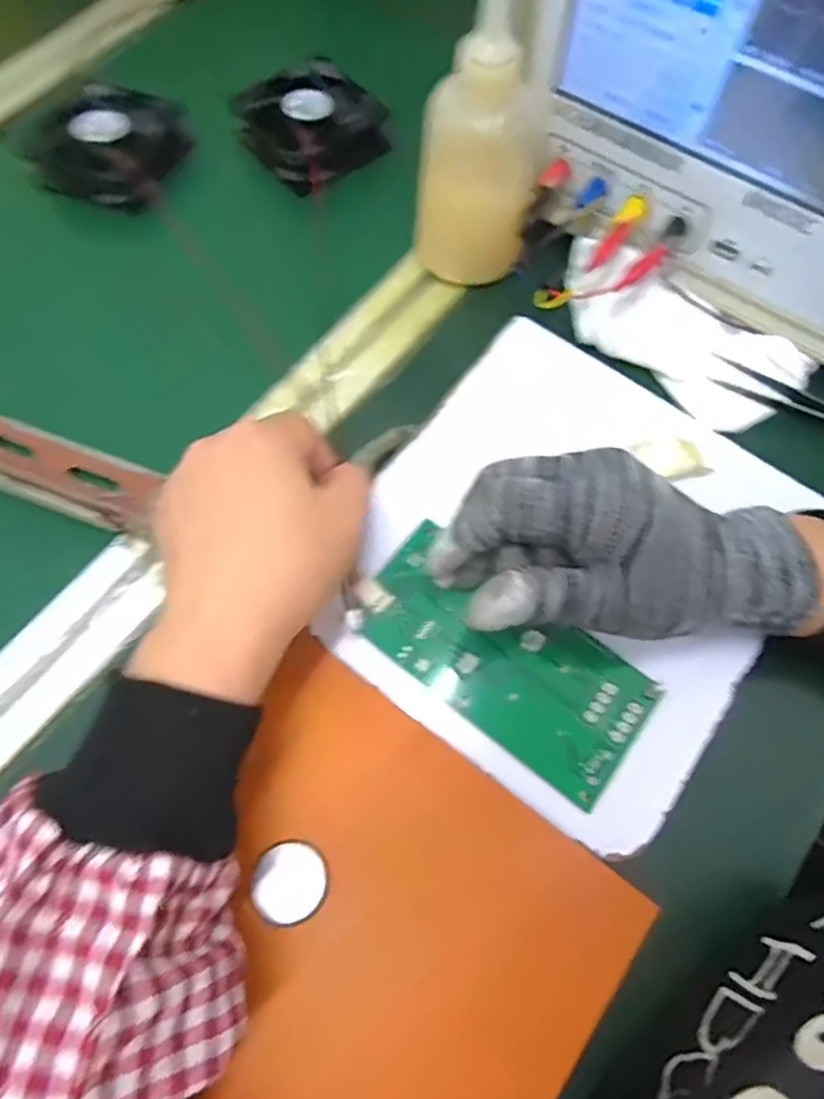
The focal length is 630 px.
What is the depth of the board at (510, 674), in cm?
28.5
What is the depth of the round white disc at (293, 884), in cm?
25.0
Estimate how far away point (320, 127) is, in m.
0.414
